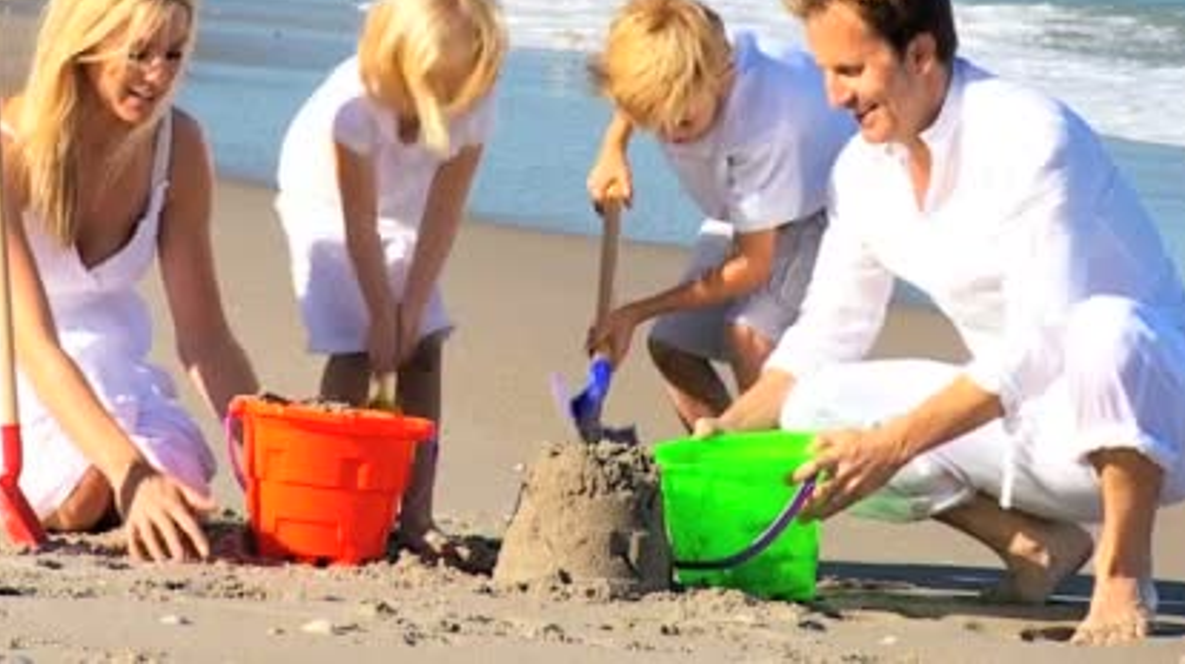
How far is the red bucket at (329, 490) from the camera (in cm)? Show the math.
Edges: (227, 426), (433, 426)
Physical size ~ 31.3 cm
Apparent size = 433 - 227 = 206 px
Focal length ~ 5740 px
Depth = focal length * physical size / apparent size = 5740 * 31.3 / 206 = 872.1 cm
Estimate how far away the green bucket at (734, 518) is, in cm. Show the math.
Edges: (766, 430), (765, 598)
Physical size ~ 26.3 cm
Apparent size = sqrt((766 - 765)**2 + (598 - 430)**2) = 168 px
Depth = focal length * physical size / apparent size = 5740 * 26.3 / 168 = 898.6 cm
